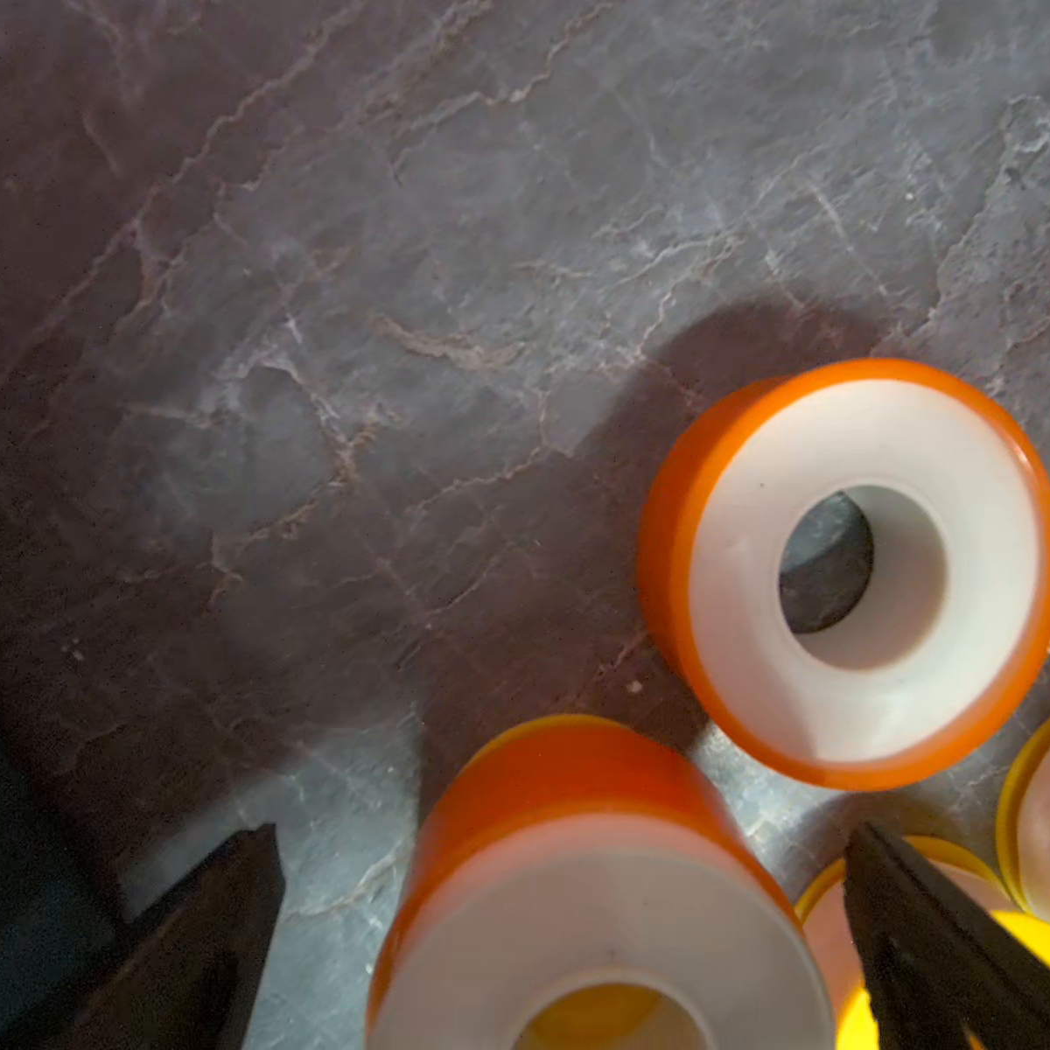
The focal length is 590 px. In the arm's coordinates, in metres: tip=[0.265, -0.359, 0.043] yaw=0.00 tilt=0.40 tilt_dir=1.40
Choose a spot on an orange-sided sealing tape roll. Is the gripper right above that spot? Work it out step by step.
Orange-sided sealing tape roll: pixel (596, 924)
Going straight down, the gripper lands at: (559, 854)
Error right in the image ≈ 0.004 m
Error up in the image ≈ -0.001 m
Image right, in the arm's axes = (cos(yaw), sin(yaw)) = (cos(0.00), sin(0.00)) = (1.000, 0.000)
Image up, in the arm's axes = (-sin(yaw), cos(yaw)) = (0.000, 1.000)
Move = error right × image right + error up × image up = 0.004 × (1.000, 0.000) + (-0.001) × (0.000, 1.000) = (0.004, -0.001) m
Target = tip + move = (0.265, -0.359) + (0.004, -0.001) = (0.269, -0.360) m
Length of the move = √(0.004² + (-0.001)²) = 0.004 m
Lined up (within 0.02 m)? 0.004 < 0.02, so yes
